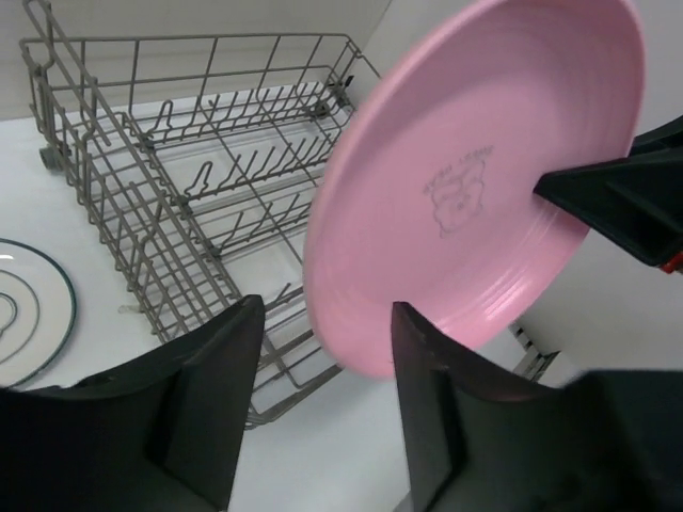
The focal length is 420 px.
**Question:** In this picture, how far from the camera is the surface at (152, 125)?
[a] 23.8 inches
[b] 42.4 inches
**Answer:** a

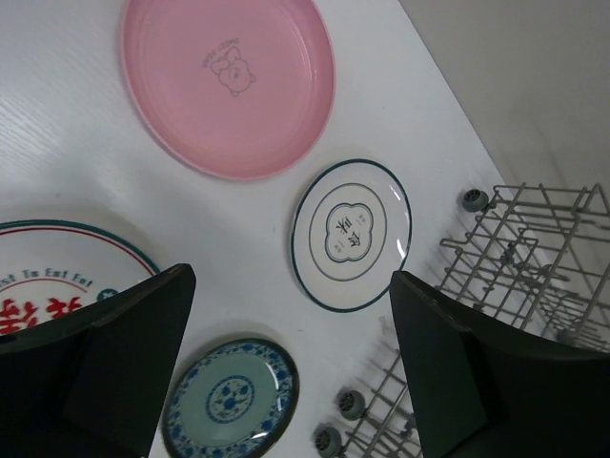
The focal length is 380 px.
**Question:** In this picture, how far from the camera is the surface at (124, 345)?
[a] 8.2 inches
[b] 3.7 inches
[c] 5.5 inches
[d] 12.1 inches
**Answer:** b

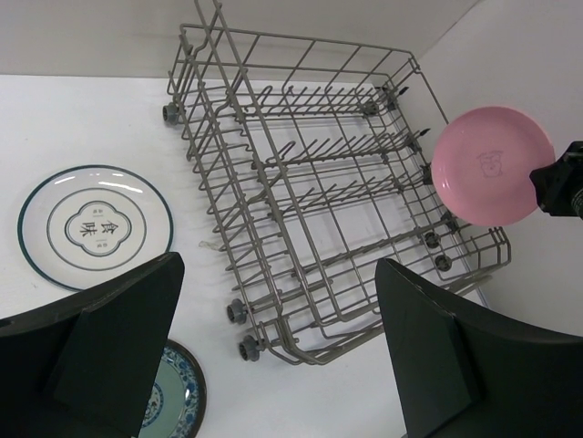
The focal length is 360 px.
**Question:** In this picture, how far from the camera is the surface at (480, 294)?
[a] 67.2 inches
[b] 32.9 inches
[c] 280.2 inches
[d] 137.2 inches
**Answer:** b

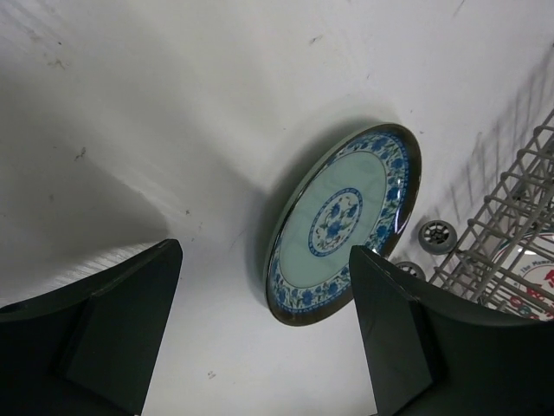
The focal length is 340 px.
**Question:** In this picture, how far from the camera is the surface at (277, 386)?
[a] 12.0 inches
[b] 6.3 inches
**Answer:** a

